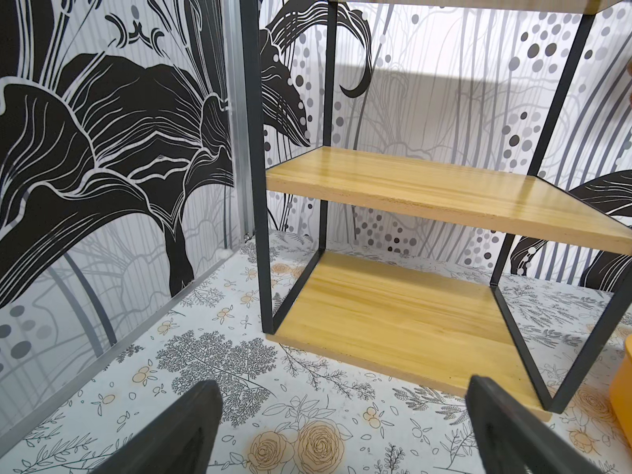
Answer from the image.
**Question:** In terms of distance to the camera, which is greater: the point at (349, 113) or the point at (129, 270)?
**Answer:** The point at (349, 113).

**Question:** Taking the point at (242, 459) as the closer one, how much farther is the point at (594, 200)?
**Answer:** 20.1 cm.

**Question:** Let me know the depth of the point at (65, 459).
**Answer:** 19.9 cm.

**Question:** Give the depth of the point at (423, 314) relative to the camera.
**Answer:** 32.7 cm.

**Question:** Does the point at (339, 289) fall at a range of less than 20 cm from the camera?
**Answer:** Nope.

